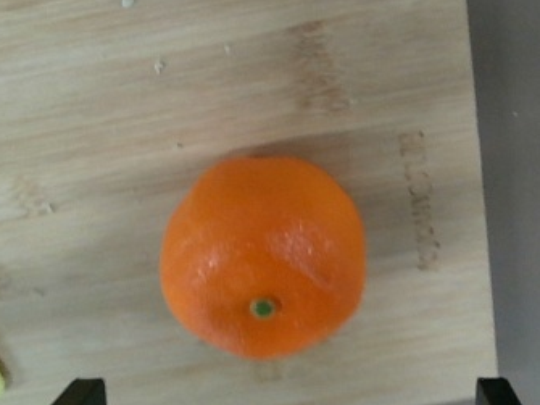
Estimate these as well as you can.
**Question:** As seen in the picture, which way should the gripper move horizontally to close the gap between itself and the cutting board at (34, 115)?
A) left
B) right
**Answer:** A

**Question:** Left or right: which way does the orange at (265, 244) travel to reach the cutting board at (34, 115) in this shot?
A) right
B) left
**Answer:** B

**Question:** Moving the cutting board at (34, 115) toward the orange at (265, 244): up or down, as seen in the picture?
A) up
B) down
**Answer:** B

